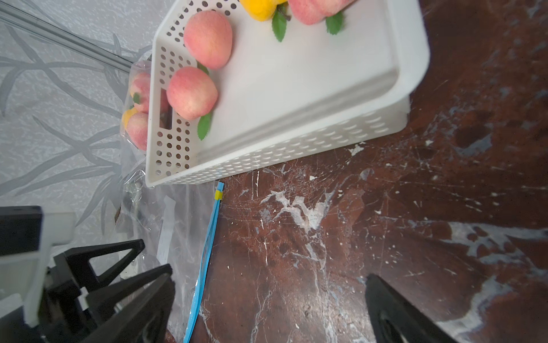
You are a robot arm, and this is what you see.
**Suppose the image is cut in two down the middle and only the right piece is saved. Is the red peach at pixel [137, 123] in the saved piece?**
no

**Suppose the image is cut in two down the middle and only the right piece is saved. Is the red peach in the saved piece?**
no

